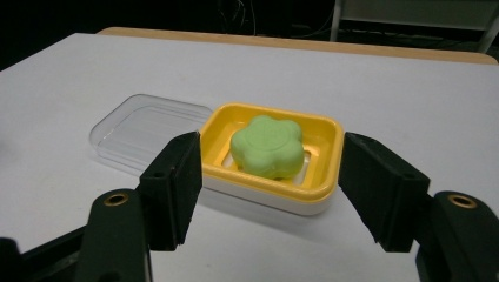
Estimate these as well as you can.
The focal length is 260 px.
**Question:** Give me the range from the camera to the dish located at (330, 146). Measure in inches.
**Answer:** The estimated depth of the dish located at (330, 146) from the camera is 9.3 in.

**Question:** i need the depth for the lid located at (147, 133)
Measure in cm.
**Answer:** The lid located at (147, 133) is at a depth of 30.7 cm.

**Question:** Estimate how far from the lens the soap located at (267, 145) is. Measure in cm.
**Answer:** The soap located at (267, 145) is at a depth of 21.1 cm.

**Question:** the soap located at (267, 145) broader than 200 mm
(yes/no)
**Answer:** no

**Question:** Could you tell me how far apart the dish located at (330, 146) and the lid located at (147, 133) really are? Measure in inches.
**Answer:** Going straight from the dish located at (330, 146) to the lid located at (147, 133) covers 8.3 in.

